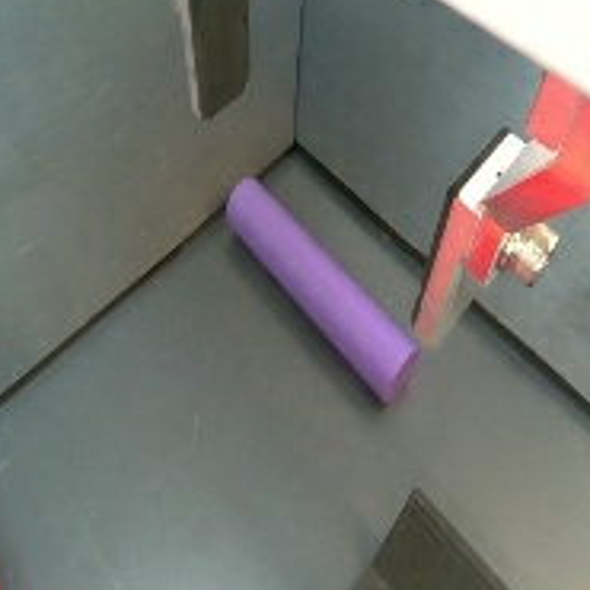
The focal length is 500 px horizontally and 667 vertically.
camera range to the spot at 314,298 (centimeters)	31.8
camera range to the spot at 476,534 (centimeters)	27.8
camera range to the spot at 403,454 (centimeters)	29.8
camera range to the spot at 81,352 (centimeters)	32.3
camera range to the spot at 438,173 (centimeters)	35.1
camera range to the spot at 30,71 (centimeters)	29.8
